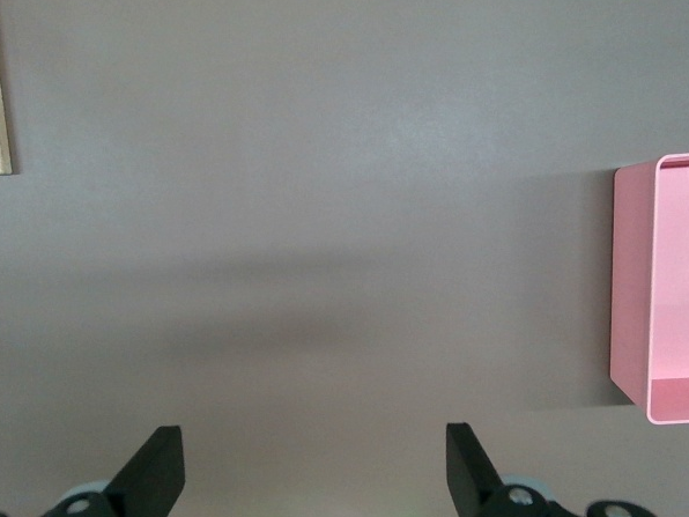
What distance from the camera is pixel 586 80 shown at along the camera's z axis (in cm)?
57.5

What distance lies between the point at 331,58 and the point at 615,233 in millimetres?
442

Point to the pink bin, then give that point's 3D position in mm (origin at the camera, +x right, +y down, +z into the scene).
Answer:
(681,290), at (463, 45, 607)

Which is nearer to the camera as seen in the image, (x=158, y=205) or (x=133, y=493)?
(x=133, y=493)

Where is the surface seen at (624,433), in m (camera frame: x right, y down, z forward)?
(0.411, 0.256, 0.643)

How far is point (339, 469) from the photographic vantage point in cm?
66.6

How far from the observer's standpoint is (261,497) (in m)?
0.676

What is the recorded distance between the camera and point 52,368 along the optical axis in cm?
65.7

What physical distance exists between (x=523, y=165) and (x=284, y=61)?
342 mm

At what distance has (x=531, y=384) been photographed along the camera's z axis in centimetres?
63.7

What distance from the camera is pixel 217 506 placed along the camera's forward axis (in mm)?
681

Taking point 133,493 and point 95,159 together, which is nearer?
point 133,493

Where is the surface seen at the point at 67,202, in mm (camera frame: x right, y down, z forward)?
(-386, -77, 621)

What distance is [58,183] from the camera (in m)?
0.617

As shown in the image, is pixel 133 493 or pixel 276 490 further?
pixel 276 490

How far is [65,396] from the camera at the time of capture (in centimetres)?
66.3

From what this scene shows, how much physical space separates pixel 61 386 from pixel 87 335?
0.093 meters

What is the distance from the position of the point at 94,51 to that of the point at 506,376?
28.28 inches
